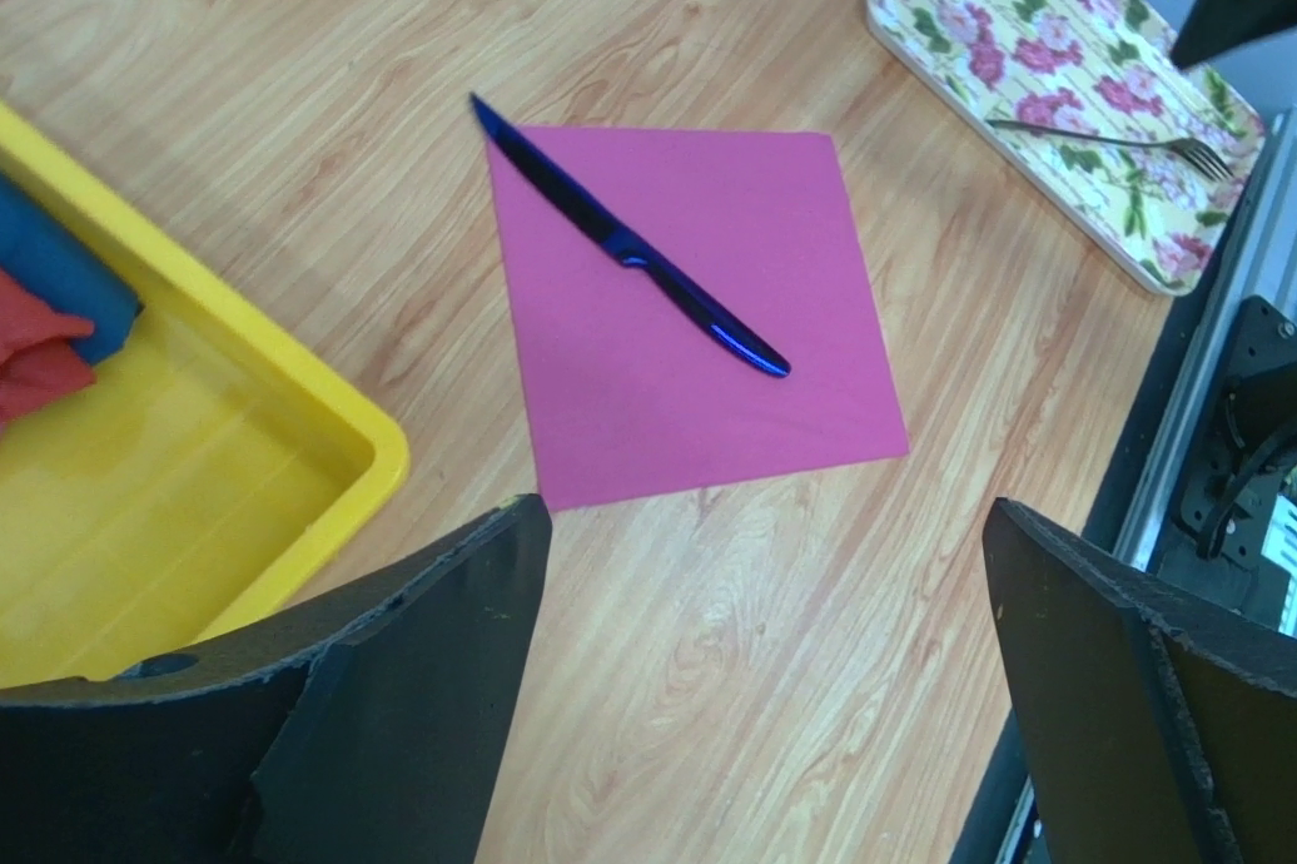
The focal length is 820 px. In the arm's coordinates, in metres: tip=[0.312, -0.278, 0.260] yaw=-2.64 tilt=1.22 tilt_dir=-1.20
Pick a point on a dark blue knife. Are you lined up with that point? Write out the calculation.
Dark blue knife: at (550, 179)
Going straight down, the gripper lands at: (593, 622)
Error right in the picture ≈ -0.041 m
Error up in the picture ≈ 0.219 m
Picture right, in the arm's axes = (cos(yaw), sin(yaw)) = (cos(-2.64), sin(-2.64)) = (-0.877, -0.481)
Picture up, in the arm's axes = (-sin(yaw), cos(yaw)) = (0.481, -0.877)
Move = error right * picture right + error up * picture up = -0.041 * (-0.877, -0.481) + 0.219 * (0.481, -0.877) = (0.141, -0.172) m
Goal = tip + move = (0.312, -0.278) + (0.141, -0.172) = (0.453, -0.450) m
Distance to move = sqrt(0.141^2 + (-0.172)^2) = 0.222 m
Lined up (within 0.02 m)? 0.222 >= 0.02, so no
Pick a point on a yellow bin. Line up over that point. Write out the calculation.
Yellow bin: at (172, 496)
Going straight down, the gripper lands at: (593, 622)
Error right in the picture ≈ -0.174 m
Error up in the picture ≈ 0.043 m
Picture right, in the arm's axes = (cos(yaw), sin(yaw)) = (cos(-2.64), sin(-2.64)) = (-0.877, -0.481)
Picture up, in the arm's axes = (-sin(yaw), cos(yaw)) = (0.481, -0.877)
Move = error right * picture right + error up * picture up = -0.174 * (-0.877, -0.481) + 0.043 * (0.481, -0.877) = (0.173, 0.046) m
Goal = tip + move = (0.312, -0.278) + (0.173, 0.046) = (0.485, -0.232) m
Distance to move = sqrt(0.173^2 + 0.046^2) = 0.179 m
Lined up to begin with (within 0.02 m)? 0.179 >= 0.02, so no
